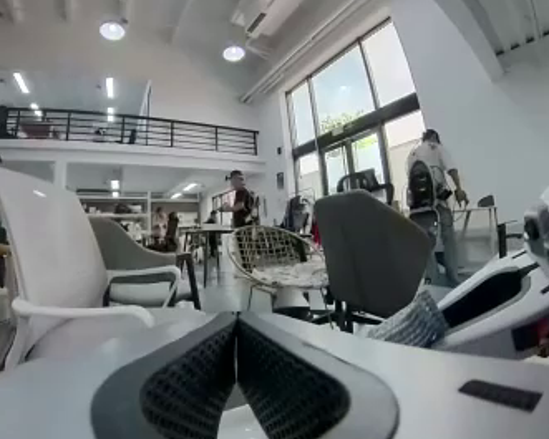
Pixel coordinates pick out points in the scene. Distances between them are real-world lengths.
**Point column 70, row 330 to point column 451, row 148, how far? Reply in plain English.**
The 3D distance between point column 70, row 330 and point column 451, row 148 comes to 3.632m.

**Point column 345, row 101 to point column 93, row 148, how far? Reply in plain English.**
The 3D distance between point column 345, row 101 and point column 93, row 148 comes to 5.115m.

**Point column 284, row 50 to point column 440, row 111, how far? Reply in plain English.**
The 3D distance between point column 284, row 50 and point column 440, row 111 comes to 3.286m.

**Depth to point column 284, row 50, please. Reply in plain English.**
The estimated depth of point column 284, row 50 from the camera is 4.429m.

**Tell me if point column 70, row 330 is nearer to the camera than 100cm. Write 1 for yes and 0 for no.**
1

